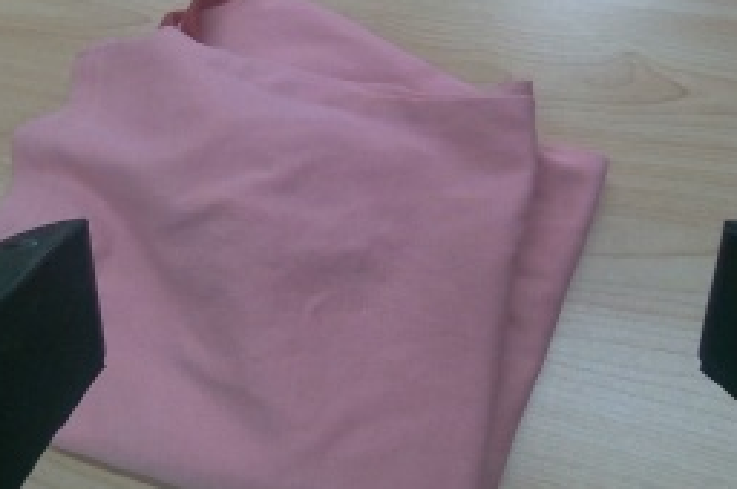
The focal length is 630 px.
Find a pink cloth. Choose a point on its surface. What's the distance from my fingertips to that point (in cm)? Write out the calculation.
Where the fingertips would meet: at (396, 234), depth ≈ 11.2 cm
Pink cloth: at (332, 205), depth ≈ 20.3 cm
Ahead = object depth − fingertip depth = 20.3 − 11.2 = 9.1 cm
Right of the fingertips ≈ -1.4 cm
Down from the fingertips ≈ -0.4 cm
Total distance = √(ahead² + right² + down²) = √(9.1² + (-1.4)² + (-0.4)²) = 9.2 cm
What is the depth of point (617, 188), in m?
0.227
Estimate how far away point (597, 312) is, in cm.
20.7
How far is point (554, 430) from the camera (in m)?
0.191
